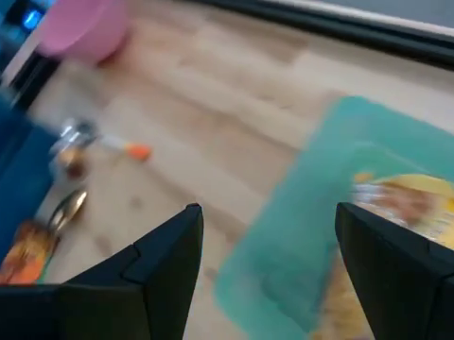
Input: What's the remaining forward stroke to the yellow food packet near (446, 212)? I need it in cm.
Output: About 6.9 cm.
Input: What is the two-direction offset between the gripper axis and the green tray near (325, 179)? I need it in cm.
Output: 6.2 cm right / 5.4 cm down.
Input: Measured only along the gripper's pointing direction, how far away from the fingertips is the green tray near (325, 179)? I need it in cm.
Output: About 16.8 cm.
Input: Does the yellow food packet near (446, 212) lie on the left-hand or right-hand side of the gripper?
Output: Right.
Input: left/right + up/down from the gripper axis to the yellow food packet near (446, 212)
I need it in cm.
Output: 11.1 cm right / 3.5 cm down.
